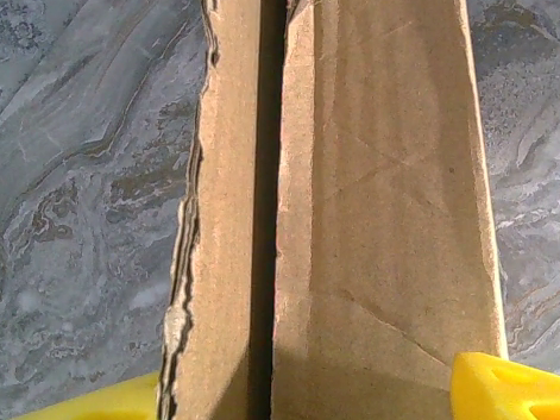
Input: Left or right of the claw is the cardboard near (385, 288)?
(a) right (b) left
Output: (a)
